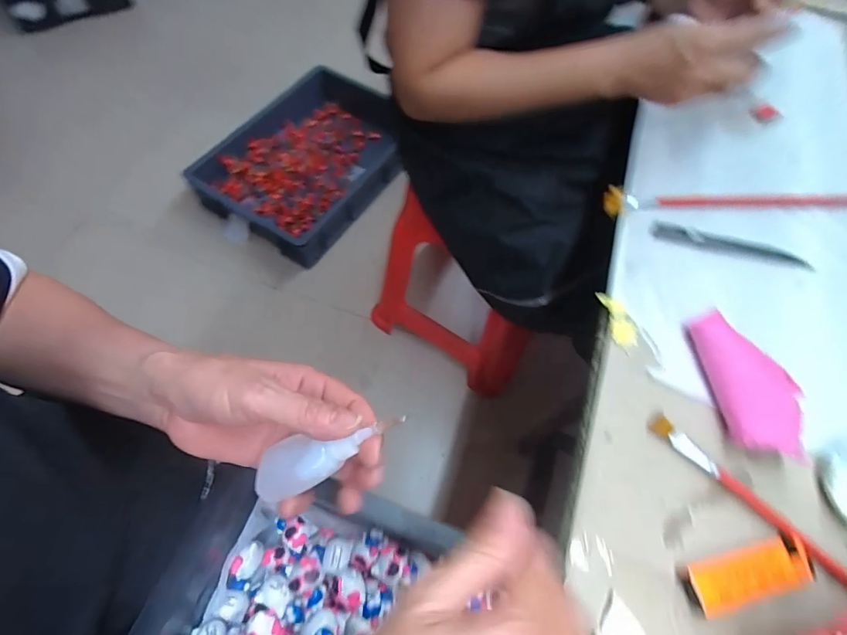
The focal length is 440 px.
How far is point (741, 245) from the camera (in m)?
0.39
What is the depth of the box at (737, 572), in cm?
26.8
